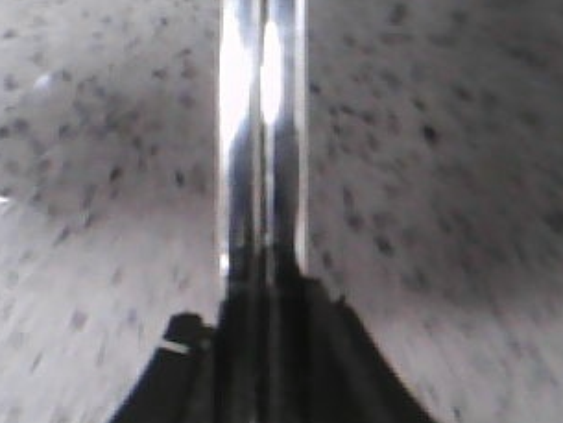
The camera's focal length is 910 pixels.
Q1. Can you tell how far the surface at (x=412, y=324) is from the camera? (Unit: centimetres) Don't use digits.
A1. sixteen centimetres

Q2. What's the distance from my viewpoint to the surface at (x=52, y=296)? (Unit: centimetres) Don't use digits.
A2. fifteen centimetres

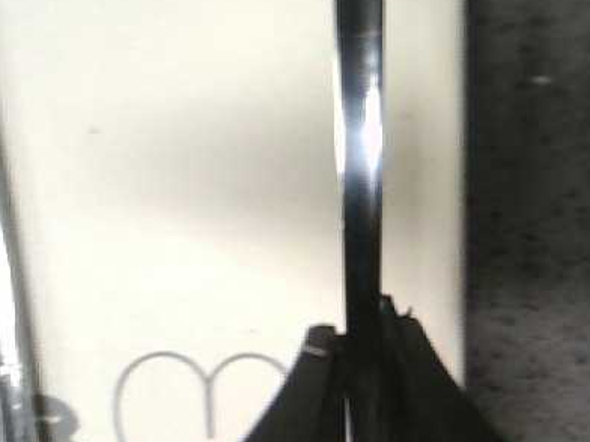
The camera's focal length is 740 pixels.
Q3. Can you tell how far the surface at (x=137, y=257) is from the camera? (Unit: centimetres) Don't use digits.
A3. nineteen centimetres

Q4. What's the distance from my viewpoint to the surface at (x=152, y=110)? (Unit: centimetres) Don't use digits.
A4. eighteen centimetres

